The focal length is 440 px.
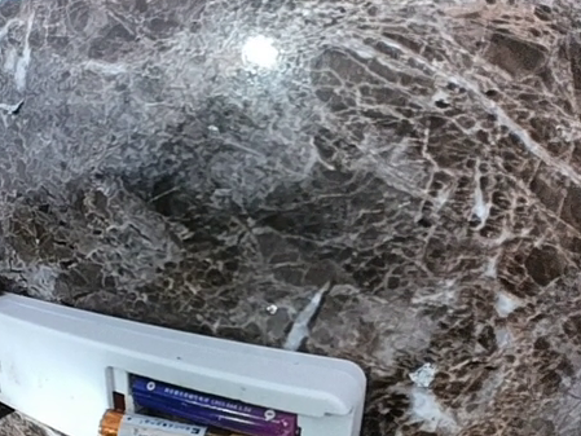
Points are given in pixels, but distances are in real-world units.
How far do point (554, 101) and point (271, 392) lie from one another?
0.279ft

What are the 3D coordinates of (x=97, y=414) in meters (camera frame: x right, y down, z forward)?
(-0.051, 0.053, 0.102)

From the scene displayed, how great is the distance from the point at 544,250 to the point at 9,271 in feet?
0.549

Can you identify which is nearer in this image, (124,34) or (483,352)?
(483,352)

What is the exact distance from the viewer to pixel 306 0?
9.6 cm

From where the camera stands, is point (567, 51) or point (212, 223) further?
point (212, 223)

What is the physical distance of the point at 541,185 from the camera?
0.084 meters

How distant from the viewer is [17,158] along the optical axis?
0.133m

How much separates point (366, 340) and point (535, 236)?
0.045 meters

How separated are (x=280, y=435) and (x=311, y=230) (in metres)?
0.046

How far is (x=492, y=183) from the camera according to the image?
8.7 cm

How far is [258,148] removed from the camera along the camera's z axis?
103 millimetres

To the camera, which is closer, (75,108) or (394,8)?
(394,8)

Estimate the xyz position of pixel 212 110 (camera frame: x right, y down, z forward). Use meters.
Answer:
(-0.019, -0.027, 0.107)

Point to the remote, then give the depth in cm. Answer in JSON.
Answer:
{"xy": [157, 378], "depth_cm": 9.6}

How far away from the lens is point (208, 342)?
10.1 centimetres

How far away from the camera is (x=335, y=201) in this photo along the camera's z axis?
0.099 m

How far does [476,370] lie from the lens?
0.091 meters
